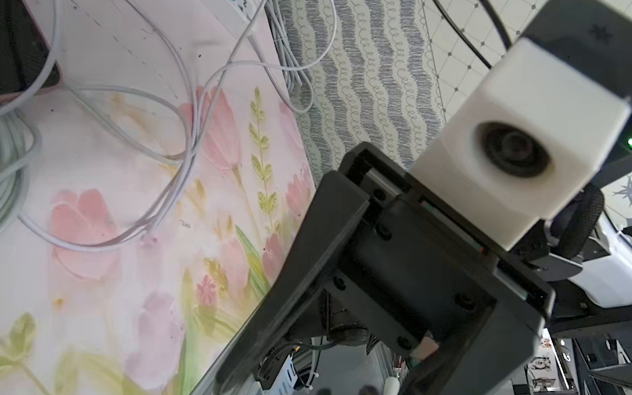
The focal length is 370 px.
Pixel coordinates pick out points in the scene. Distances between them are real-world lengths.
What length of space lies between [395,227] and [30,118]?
0.904ft

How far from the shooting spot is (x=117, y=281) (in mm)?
321

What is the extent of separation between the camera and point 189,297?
1.270ft

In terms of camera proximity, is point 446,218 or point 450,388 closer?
point 450,388

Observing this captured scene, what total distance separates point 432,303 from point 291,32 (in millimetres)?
681

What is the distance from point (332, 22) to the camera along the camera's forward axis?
0.701 meters

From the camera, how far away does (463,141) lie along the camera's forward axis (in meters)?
0.108

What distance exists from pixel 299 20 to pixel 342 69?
0.121 m

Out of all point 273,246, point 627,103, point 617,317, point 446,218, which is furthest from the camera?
point 273,246

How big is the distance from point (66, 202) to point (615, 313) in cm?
52.1

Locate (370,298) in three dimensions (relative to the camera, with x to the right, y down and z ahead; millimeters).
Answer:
(26, 44, 172)

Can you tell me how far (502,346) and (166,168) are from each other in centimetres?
35.0

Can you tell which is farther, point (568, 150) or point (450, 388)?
point (450, 388)

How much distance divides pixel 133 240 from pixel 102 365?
0.094 metres

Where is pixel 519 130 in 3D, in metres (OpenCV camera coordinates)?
(0.053, -0.016, 0.092)

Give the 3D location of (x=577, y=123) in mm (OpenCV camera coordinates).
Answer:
(59, -16, 79)

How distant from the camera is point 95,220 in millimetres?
313

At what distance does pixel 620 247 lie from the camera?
344 mm

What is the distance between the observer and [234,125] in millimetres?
514

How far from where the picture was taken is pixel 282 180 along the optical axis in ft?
2.000

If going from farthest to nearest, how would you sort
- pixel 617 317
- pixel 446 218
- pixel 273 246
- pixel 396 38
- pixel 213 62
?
pixel 396 38, pixel 273 246, pixel 213 62, pixel 617 317, pixel 446 218

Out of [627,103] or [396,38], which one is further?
[396,38]

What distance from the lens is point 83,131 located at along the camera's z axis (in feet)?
1.043
